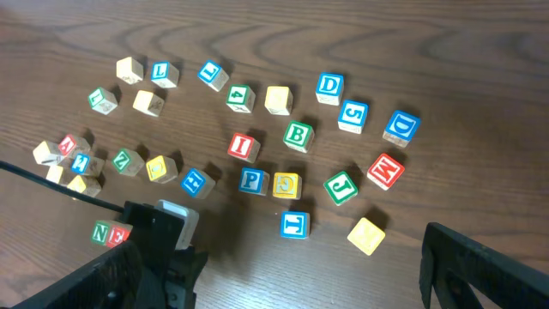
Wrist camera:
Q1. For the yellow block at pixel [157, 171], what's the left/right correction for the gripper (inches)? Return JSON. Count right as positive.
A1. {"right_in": -6.6}

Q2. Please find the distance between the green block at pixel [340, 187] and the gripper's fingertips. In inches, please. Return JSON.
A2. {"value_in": 9.6}

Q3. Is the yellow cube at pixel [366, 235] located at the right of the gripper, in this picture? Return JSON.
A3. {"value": true}

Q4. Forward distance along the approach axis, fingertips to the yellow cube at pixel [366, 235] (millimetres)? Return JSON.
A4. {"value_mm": 170}

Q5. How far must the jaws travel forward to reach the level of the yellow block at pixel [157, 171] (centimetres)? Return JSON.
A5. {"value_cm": 28.4}

